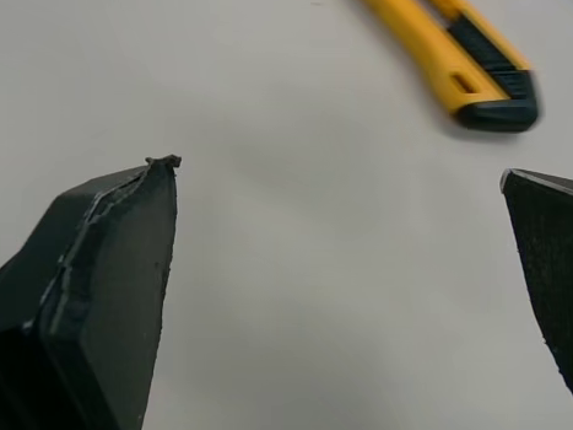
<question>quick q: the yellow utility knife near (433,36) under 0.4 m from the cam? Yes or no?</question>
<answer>yes</answer>
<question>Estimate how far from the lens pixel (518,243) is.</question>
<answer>0.092 m</answer>
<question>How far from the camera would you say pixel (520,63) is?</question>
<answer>0.176 m</answer>
